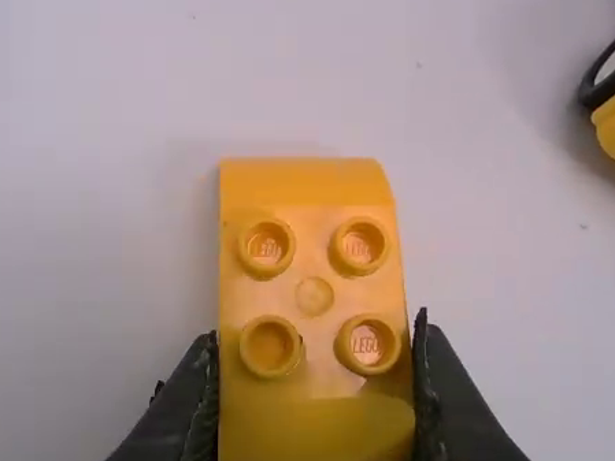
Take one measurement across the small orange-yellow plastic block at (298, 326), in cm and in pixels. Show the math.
Real span ≈ 3.1 cm
Endpoints: (219, 326), (407, 326)
Span in the image = 407 - 219 = 188 px
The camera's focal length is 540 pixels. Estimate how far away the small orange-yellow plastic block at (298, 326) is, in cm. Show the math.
Depth = focal length * real span / span in the image = 540 * 3.1 / 188 = 8.9 cm
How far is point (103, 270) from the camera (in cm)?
10.6
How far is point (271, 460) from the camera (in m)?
0.08
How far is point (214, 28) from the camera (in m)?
0.13
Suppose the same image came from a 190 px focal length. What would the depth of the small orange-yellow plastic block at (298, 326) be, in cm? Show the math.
Depth = focal length * real span / span in the image = 190 * 3.1 / 188 = 3.1 cm
